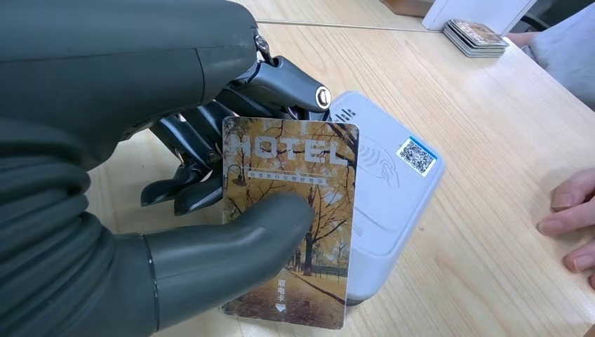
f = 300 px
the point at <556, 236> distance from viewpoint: 23 cm
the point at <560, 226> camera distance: 22 cm
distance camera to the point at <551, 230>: 22 cm
